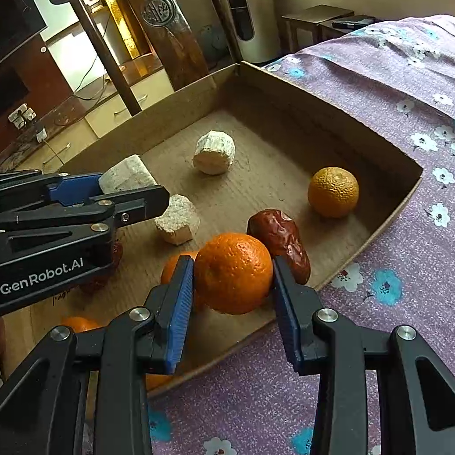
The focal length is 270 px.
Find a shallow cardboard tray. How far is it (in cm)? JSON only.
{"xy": [288, 134], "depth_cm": 22.0}
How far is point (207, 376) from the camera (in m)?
0.131
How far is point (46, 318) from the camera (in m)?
0.159
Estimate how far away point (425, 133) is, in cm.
20.1
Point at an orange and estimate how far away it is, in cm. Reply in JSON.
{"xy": [234, 265], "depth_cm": 10.4}
